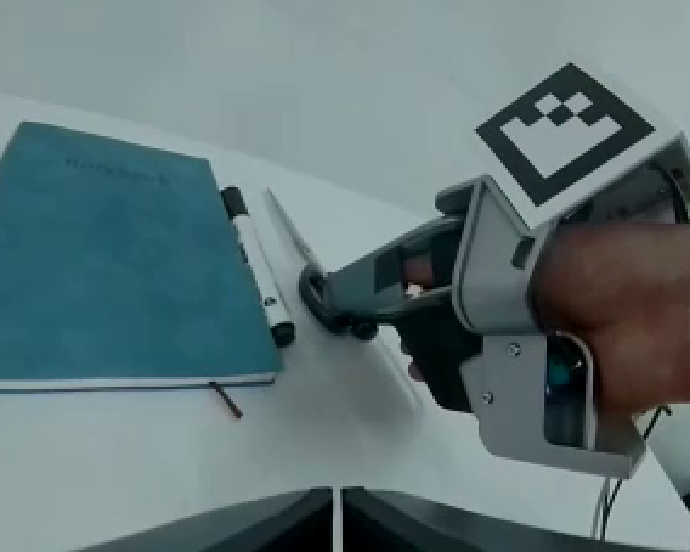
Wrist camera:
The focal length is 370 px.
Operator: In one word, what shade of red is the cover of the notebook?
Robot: Teal
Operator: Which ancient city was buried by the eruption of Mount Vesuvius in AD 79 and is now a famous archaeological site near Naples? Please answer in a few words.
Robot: The city of Pompeii
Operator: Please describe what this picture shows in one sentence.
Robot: A hand operating a grey gripper device with a black-and-white square tag reaches toward items on a white surface, beside a teal notebook and a marker.
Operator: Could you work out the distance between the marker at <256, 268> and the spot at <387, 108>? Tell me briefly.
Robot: Best guess: 514mm.
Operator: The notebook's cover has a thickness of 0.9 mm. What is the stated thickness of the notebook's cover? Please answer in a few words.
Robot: 0.9 mm
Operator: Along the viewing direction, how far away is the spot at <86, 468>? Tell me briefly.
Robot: Approximately 103mm.
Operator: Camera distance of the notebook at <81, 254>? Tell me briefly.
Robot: 159mm or so.
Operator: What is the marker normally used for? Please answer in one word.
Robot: Writing
